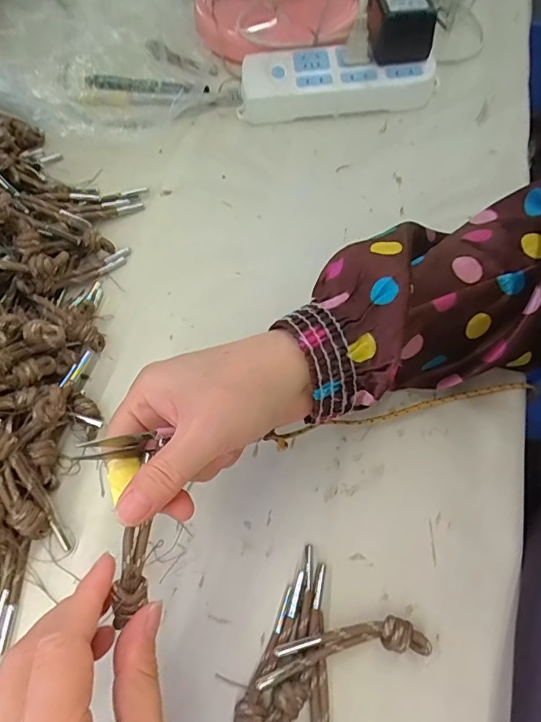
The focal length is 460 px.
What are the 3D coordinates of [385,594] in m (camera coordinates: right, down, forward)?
(0.065, 0.131, 0.260)

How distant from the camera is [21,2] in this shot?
0.548 meters

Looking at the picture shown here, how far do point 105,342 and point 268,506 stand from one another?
6.69 inches

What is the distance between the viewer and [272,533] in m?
0.278

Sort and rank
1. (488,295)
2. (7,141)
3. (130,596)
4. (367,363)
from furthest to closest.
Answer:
(7,141) → (488,295) → (367,363) → (130,596)

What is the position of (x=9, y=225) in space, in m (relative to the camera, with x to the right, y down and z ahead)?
(-0.191, -0.099, 0.337)

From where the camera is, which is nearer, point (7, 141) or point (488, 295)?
point (488, 295)

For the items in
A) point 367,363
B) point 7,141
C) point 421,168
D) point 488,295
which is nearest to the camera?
point 367,363

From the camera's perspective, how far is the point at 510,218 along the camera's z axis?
28.3 cm

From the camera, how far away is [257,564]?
0.271 metres

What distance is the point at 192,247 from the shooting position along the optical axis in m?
0.396

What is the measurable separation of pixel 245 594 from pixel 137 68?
0.481 m

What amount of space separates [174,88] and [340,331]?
0.368 m

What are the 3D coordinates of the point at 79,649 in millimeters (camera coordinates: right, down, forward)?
(-69, 105, 167)

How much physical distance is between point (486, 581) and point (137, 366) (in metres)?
0.260

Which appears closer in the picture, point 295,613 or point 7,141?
point 295,613

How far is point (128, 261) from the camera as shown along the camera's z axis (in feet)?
1.264

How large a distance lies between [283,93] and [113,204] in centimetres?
19.7

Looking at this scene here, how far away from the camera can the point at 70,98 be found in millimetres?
432

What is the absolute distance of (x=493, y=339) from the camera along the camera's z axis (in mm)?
274

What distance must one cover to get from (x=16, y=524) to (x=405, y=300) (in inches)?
9.59

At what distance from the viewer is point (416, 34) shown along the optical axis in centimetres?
43.2
